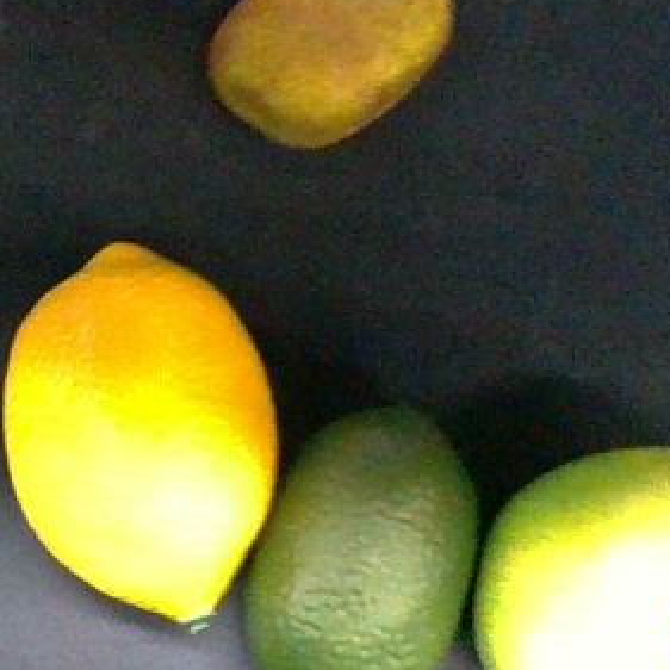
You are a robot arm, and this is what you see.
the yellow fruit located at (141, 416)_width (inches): 3
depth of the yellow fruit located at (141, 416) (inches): 8
